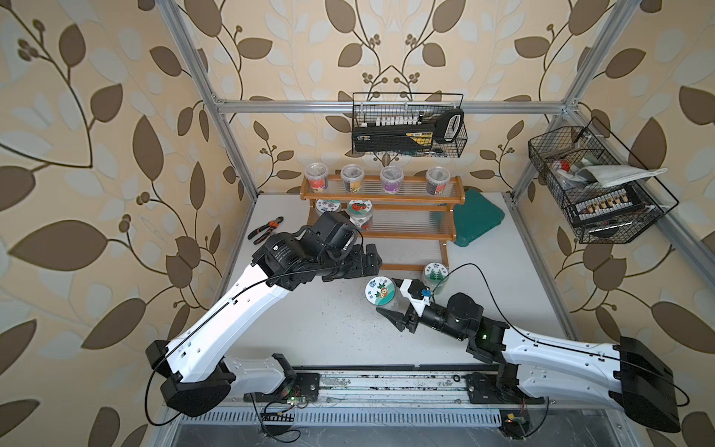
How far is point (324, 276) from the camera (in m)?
0.516
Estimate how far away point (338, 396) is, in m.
0.744
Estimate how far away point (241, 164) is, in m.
1.124
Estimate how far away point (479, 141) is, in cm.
105.2
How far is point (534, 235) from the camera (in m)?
1.149
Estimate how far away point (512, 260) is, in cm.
101.4
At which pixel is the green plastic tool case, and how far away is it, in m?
(474, 216), 0.764 m
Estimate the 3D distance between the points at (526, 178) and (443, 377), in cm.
87.9
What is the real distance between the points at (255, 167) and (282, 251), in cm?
86.9
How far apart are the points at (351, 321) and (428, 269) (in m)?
0.302
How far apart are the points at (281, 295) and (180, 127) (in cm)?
66.9
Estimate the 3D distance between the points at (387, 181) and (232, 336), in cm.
54.3
